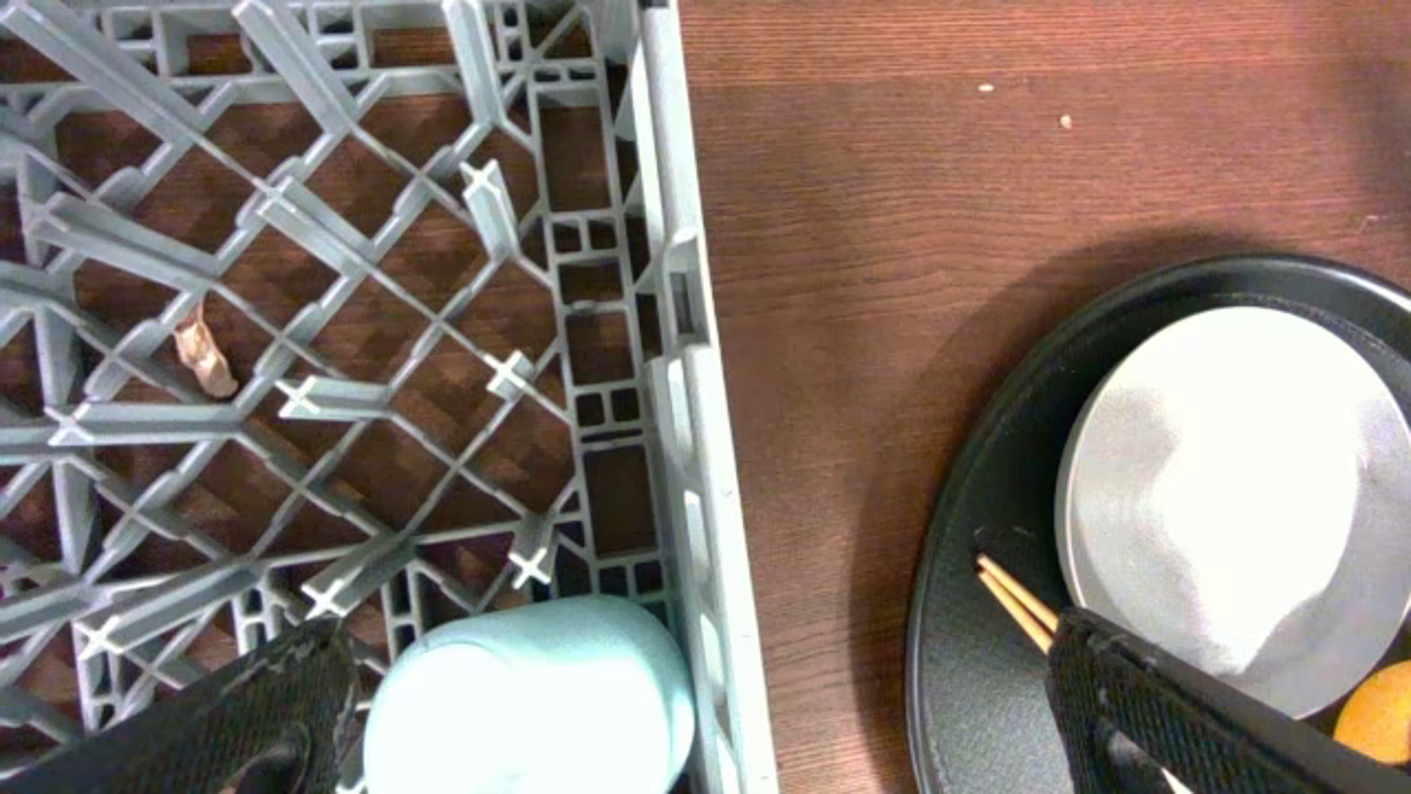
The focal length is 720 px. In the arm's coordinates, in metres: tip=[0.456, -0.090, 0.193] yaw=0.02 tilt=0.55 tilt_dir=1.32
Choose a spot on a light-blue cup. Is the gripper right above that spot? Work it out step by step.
Light-blue cup: at (530, 695)
Where the gripper would land: (623, 516)
Gap right in the image: about -0.028 m
Gap up in the image: about -0.033 m
Image right, in the arm's axes = (cos(yaw), sin(yaw)) = (cos(0.02), sin(0.02)) = (1.000, 0.020)
Image up, in the arm's axes = (-sin(yaw), cos(yaw)) = (-0.020, 1.000)
Move = gap right * image right + gap up * image up = -0.028 * (1.000, 0.020) + (-0.033) * (-0.020, 1.000) = (-0.027, -0.034) m
Target = tip + move = (0.456, -0.090) + (-0.027, -0.034) = (0.429, -0.124) m
Length of the move = sqrt((-0.027)^2 + (-0.034)^2) = 0.043 m
Lined up (within 0.02 m)? 0.043 >= 0.02, so no
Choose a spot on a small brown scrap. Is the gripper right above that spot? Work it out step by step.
Small brown scrap: at (203, 351)
Where the gripper would land: (623, 516)
Gap right in the image: about -0.158 m
Gap up in the image: about 0.060 m
Image right, in the arm's axes = (cos(yaw), sin(yaw)) = (cos(0.02), sin(0.02)) = (1.000, 0.020)
Image up, in the arm's axes = (-sin(yaw), cos(yaw)) = (-0.020, 1.000)
Move = gap right * image right + gap up * image up = -0.158 * (1.000, 0.020) + 0.060 * (-0.020, 1.000) = (-0.159, 0.057) m
Target = tip + move = (0.456, -0.090) + (-0.159, 0.057) = (0.297, -0.033) m
Length of the move = sqrt((-0.159)^2 + 0.057^2) = 0.169 m
Lined up (within 0.02 m)? 0.169 >= 0.02, so no
